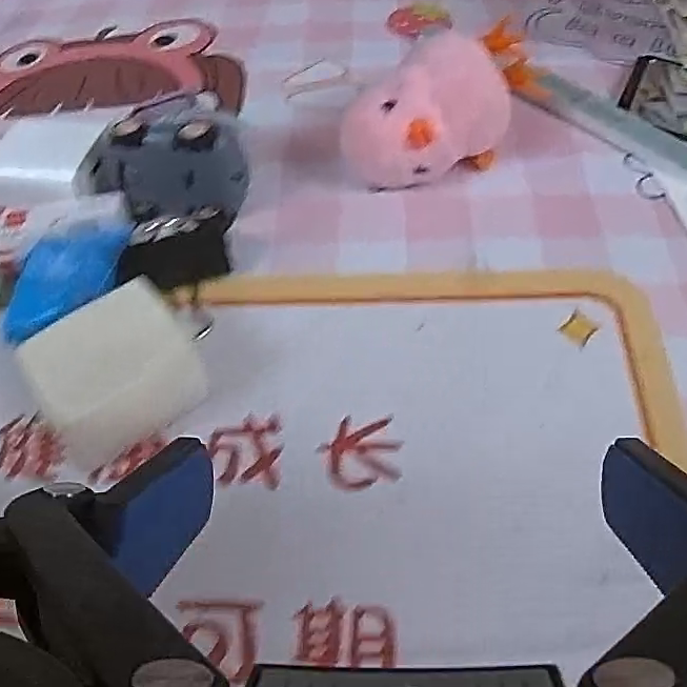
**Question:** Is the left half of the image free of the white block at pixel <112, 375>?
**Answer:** no

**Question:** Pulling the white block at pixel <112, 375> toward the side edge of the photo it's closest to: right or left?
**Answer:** left

